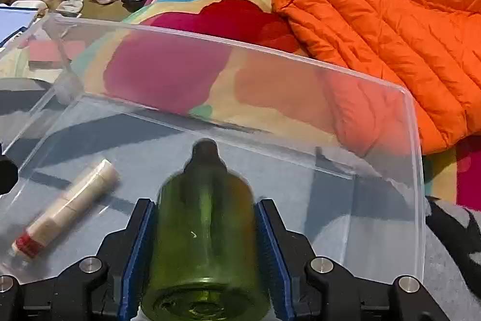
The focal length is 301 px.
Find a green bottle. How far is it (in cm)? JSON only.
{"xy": [203, 244], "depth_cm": 9.4}
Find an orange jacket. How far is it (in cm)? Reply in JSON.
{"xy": [402, 30], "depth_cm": 32.0}
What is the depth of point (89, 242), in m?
0.165
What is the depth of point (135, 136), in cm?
21.6
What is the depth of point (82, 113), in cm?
23.4
